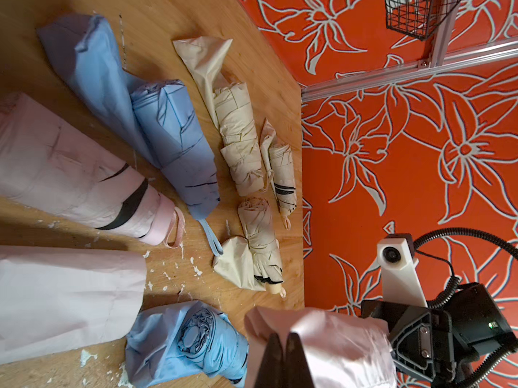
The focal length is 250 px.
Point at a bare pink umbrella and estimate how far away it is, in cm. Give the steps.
Pixel: (54, 172)
Edges: (52, 214), (79, 131)
Size in the image = sqrt((79 - 52)**2 + (214 - 131)**2) = 87 px
Actual size ~ 6.4 cm
Depth = focal length * actual size / size in the image = 250 * 6.4 / 87 = 18.4 cm
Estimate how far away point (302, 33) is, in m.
0.609
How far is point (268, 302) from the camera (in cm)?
54.7
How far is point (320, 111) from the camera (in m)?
0.860
